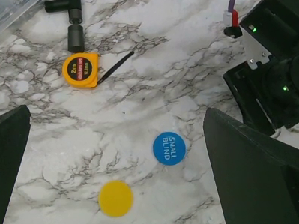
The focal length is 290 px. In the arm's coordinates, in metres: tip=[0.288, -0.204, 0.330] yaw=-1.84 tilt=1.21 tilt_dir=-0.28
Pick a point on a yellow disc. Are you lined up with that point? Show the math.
Yellow disc: pixel (115, 198)
Spot straight below the gripper: (118, 160)
Error right in the picture ≈ -0.004 m
Error up in the picture ≈ -0.055 m
Picture right, in the arm's axes = (cos(yaw), sin(yaw)) = (cos(-1.84), sin(-1.84)) = (-0.266, -0.964)
Picture up, in the arm's axes = (-sin(yaw), cos(yaw)) = (0.964, -0.266)
Move = error right × picture right + error up × picture up = -0.004 × (-0.266, -0.964) + (-0.055) × (0.964, -0.266) = (-0.052, 0.018) m
New position = tip + move = (0.288, -0.204) + (-0.052, 0.018) = (0.236, -0.186) m
Length of the move = √((-0.052)² + 0.018²) = 0.055 m
Lined up (within 0.02 m)? 0.055 ≥ 0.02, so no
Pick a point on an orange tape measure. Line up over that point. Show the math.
Orange tape measure: pixel (80, 70)
Spot straight below the gripper: (118, 160)
Error right in the picture ≈ -0.062 m
Error up in the picture ≈ 0.137 m
Picture right, in the arm's axes = (cos(yaw), sin(yaw)) = (cos(-1.84), sin(-1.84)) = (-0.266, -0.964)
Picture up, in the arm's axes = (-sin(yaw), cos(yaw)) = (0.964, -0.266)
Move = error right × picture right + error up × picture up = -0.062 × (-0.266, -0.964) + 0.137 × (0.964, -0.266) = (0.149, 0.023) m
New position = tip + move = (0.288, -0.204) + (0.149, 0.023) = (0.437, -0.181) m
Length of the move = √(0.149² + 0.023²) = 0.151 m
Already lined up (within 0.02 m)? 0.151 ≥ 0.02, so no
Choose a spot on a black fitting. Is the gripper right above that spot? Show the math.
Black fitting: pixel (71, 7)
Spot straight below the gripper: (118, 160)
Error right in the picture ≈ -0.082 m
Error up in the picture ≈ 0.248 m
Picture right, in the arm's axes = (cos(yaw), sin(yaw)) = (cos(-1.84), sin(-1.84)) = (-0.266, -0.964)
Picture up, in the arm's axes = (-sin(yaw), cos(yaw)) = (0.964, -0.266)
Move = error right × picture right + error up × picture up = -0.082 × (-0.266, -0.964) + 0.248 × (0.964, -0.266) = (0.261, 0.013) m
New position = tip + move = (0.288, -0.204) + (0.261, 0.013) = (0.549, -0.191) m
Length of the move = √(0.261² + 0.013²) = 0.261 m
Lined up (within 0.02 m)? 0.261 ≥ 0.02, so no
